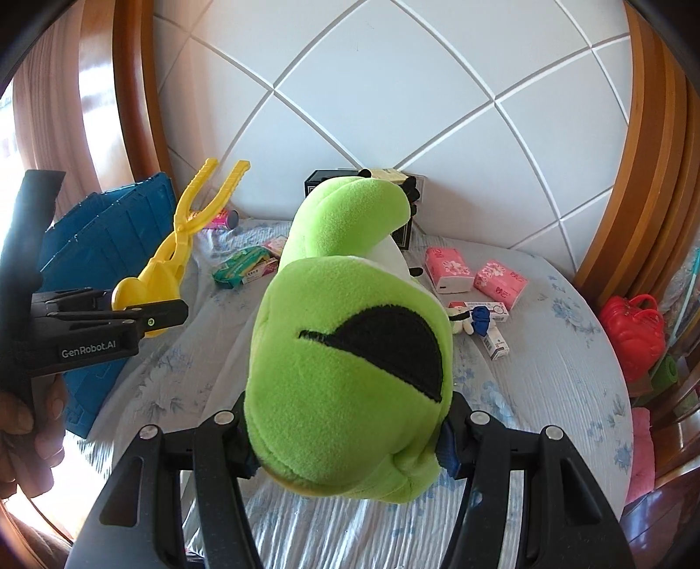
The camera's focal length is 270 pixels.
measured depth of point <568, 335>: 49 cm
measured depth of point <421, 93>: 53 cm
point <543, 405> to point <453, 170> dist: 62 cm
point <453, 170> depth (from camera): 65 cm
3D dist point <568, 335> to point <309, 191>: 76 cm
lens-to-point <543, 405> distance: 38 cm
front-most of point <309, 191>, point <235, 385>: point <235, 385>
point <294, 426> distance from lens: 7 cm
